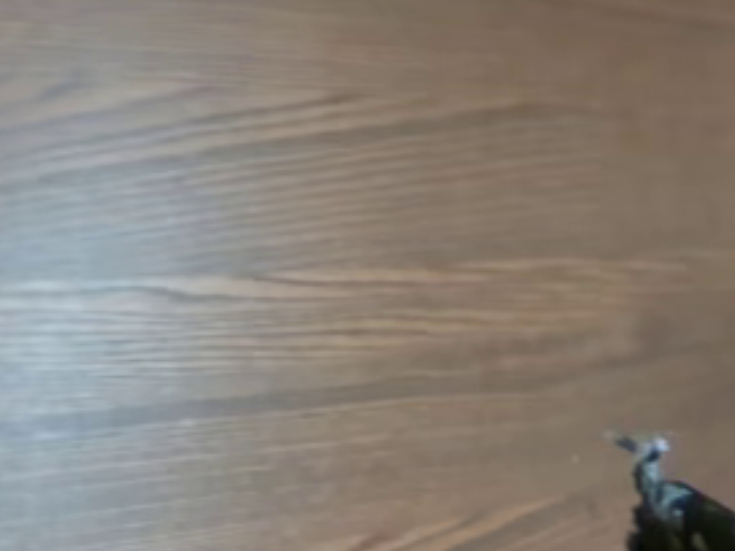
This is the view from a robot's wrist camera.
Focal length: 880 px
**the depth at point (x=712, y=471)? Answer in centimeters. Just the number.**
71.4

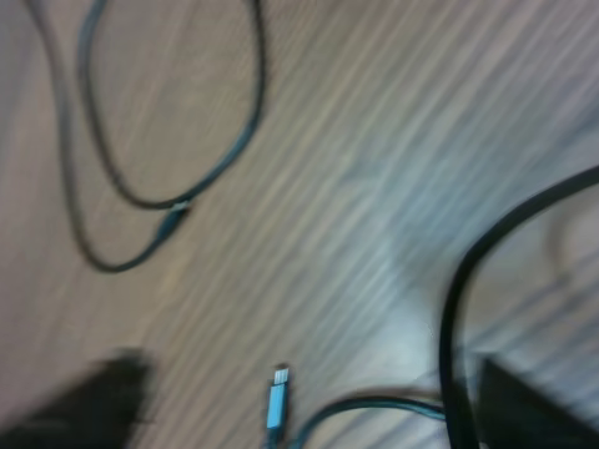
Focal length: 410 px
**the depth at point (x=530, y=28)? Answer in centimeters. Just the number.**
14.4

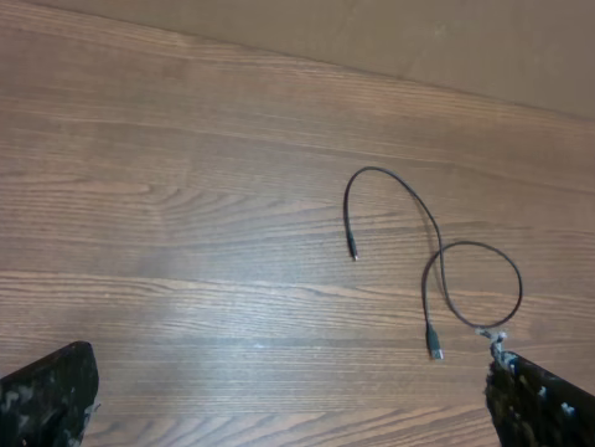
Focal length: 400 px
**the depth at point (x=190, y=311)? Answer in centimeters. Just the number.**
50.4

